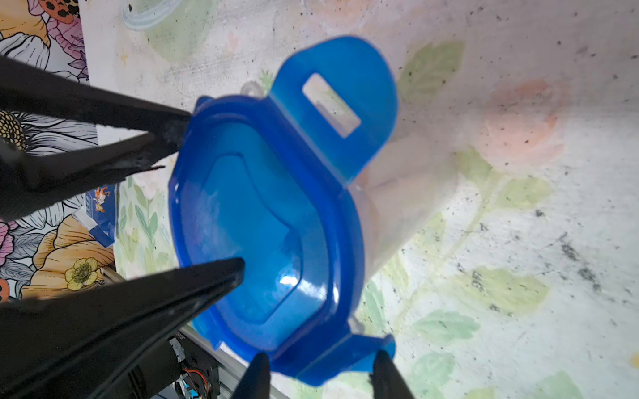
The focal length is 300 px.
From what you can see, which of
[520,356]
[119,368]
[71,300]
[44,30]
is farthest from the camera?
[44,30]

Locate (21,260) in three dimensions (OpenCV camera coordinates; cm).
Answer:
(-56.0, 10.5, 56.5)

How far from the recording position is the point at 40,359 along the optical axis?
0.200ft

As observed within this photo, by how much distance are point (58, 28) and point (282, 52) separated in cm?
55.3

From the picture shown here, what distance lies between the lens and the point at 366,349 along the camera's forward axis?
9.8cm

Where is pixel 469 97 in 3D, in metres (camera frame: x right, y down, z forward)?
(0.094, -0.060, 0.188)

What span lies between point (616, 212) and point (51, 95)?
0.832ft

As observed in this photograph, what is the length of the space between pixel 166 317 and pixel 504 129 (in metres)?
0.195

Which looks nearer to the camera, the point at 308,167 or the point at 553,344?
the point at 308,167

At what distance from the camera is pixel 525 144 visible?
0.176 metres

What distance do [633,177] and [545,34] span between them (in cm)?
8.2

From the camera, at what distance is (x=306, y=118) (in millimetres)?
88

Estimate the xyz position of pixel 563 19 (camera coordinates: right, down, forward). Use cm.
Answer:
(12.8, -8.8, 15.6)

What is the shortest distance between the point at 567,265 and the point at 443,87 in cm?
12.3

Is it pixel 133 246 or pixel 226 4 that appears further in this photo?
pixel 133 246

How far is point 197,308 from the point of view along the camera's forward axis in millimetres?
96

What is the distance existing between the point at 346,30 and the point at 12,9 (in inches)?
24.79

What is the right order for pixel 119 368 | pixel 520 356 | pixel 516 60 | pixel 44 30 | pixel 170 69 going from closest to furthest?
pixel 119 368, pixel 516 60, pixel 520 356, pixel 170 69, pixel 44 30

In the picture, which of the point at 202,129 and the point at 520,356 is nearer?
the point at 202,129

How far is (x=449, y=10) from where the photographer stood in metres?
0.185

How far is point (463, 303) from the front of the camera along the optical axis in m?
0.214

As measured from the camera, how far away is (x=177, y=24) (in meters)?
0.349

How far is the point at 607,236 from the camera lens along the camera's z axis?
162 mm
